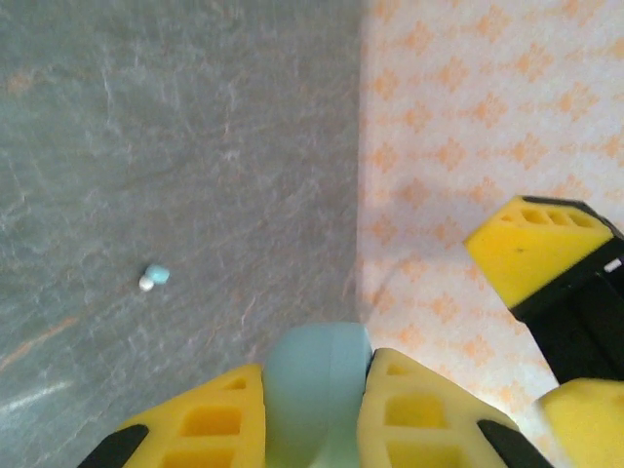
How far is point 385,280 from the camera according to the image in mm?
775

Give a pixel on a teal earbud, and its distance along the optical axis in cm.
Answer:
[155, 279], 33.5 cm

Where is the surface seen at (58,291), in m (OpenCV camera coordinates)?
(-0.181, 0.041, 0.276)

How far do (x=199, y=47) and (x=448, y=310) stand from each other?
60.1 cm

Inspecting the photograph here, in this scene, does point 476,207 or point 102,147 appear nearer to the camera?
point 102,147

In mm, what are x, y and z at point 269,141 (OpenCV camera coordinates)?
(-47, -117, 483)

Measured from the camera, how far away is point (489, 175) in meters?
0.663

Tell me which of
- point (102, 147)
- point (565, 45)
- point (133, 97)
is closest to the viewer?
point (102, 147)

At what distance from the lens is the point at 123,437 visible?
0.060m

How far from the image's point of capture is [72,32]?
274 mm

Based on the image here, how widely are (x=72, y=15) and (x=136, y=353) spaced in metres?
0.270

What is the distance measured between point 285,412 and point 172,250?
313 millimetres

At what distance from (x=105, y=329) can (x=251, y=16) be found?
1.207 ft

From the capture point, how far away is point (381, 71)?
744 mm

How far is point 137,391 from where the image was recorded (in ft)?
1.109

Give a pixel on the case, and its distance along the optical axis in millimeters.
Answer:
(318,380), 77 millimeters

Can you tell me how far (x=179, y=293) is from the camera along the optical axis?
0.373m

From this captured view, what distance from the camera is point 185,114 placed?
367 mm

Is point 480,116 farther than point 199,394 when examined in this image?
Yes
